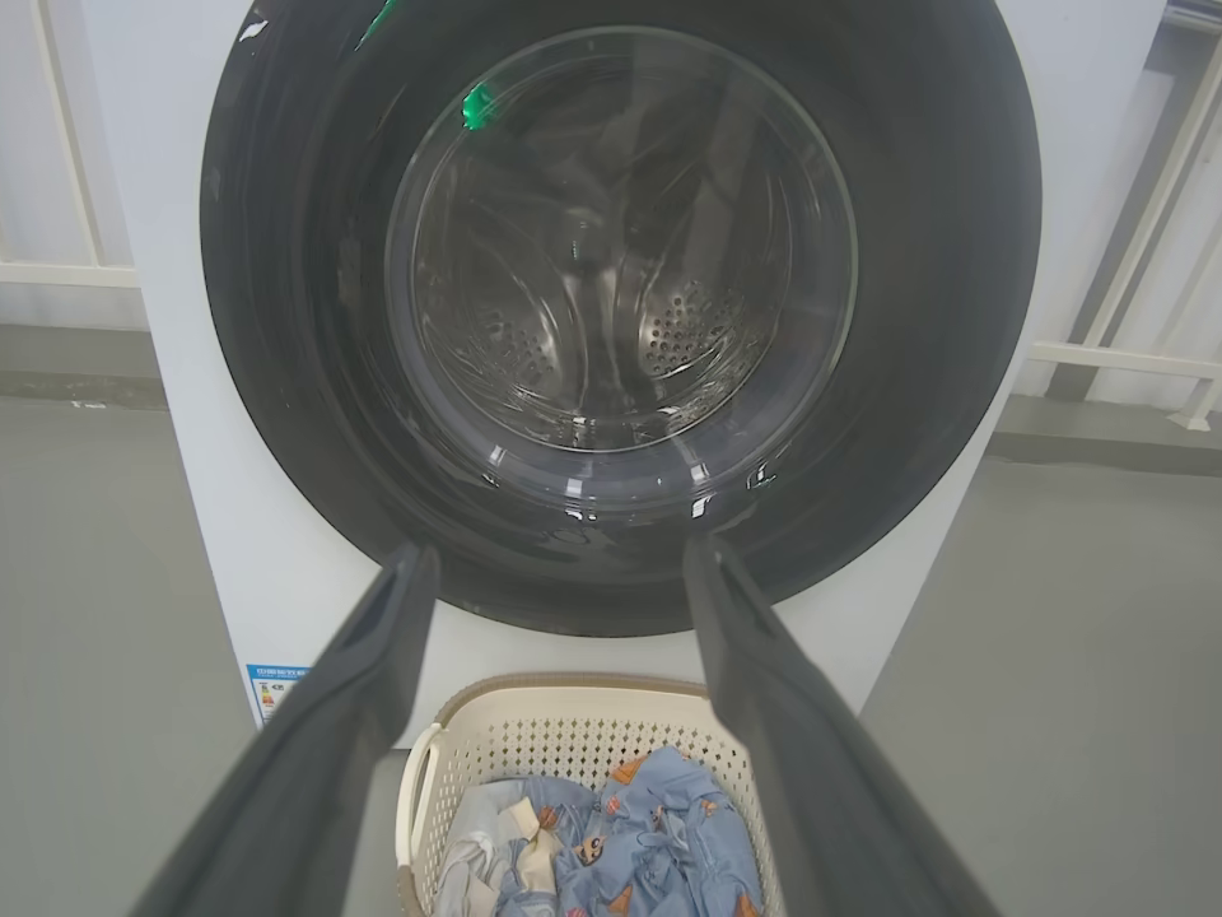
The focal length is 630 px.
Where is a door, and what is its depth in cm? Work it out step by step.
Position in the image: (298, 317)
Edge pixels: (213, 319), (1022, 319)
Size in the image = 1022 − 213 = 809 px
Real size ≈ 46.5 cm
Depth = focal length × real size ÷ size in the image = 630 × 46.5 ÷ 809 = 36.2 cm
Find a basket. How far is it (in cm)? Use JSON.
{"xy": [561, 734], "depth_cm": 56.1}
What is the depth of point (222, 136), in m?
0.31
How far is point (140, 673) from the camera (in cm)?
66.9
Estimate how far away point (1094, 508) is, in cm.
116.0
